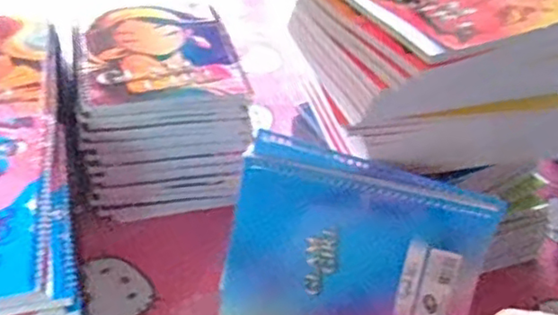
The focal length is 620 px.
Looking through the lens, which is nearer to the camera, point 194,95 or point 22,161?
point 22,161

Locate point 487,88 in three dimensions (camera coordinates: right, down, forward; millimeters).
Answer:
(175, -58, 523)

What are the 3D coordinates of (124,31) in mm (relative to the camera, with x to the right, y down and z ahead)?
(-160, -130, 659)

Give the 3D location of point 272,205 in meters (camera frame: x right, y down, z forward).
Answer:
(-0.005, 0.039, 0.502)

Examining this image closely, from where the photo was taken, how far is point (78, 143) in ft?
1.886

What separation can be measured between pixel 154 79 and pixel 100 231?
155 millimetres

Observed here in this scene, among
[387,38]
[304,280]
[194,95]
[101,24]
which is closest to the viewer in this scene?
[387,38]

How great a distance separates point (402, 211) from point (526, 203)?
0.201 m

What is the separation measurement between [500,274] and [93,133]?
1.339 ft

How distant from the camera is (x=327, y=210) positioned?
49.2cm

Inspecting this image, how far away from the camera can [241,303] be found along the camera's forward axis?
0.524 m

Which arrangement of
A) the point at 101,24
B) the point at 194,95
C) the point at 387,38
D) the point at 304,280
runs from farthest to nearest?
the point at 101,24 > the point at 194,95 > the point at 304,280 > the point at 387,38

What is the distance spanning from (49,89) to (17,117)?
4.8 centimetres

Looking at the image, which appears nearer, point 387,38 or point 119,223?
point 387,38

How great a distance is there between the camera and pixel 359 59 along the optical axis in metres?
0.467

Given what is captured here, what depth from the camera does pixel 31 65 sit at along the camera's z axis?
607mm

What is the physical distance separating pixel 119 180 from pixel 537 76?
1.271 ft

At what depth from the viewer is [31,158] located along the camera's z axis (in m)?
0.490

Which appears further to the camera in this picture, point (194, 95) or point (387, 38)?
point (194, 95)

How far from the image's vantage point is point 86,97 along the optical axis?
56.3cm

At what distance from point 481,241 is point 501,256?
14.7 centimetres

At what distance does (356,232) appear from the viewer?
492 millimetres

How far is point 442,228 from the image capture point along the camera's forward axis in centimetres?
47.4
